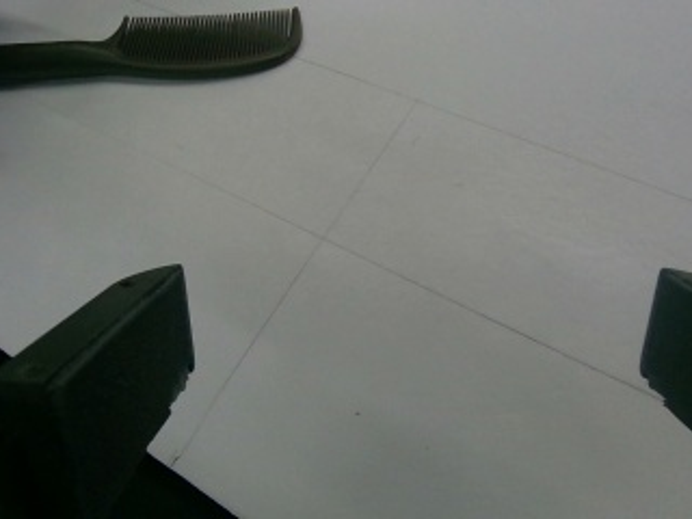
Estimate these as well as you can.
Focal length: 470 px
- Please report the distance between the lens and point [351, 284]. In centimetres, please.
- ~20.2 cm
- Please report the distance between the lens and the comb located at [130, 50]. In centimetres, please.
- ~27.0 cm
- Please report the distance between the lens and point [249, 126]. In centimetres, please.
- ~24.8 cm
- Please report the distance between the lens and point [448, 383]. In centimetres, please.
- ~18.0 cm
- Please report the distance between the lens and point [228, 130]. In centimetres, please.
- ~24.8 cm
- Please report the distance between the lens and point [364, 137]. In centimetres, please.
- ~23.7 cm
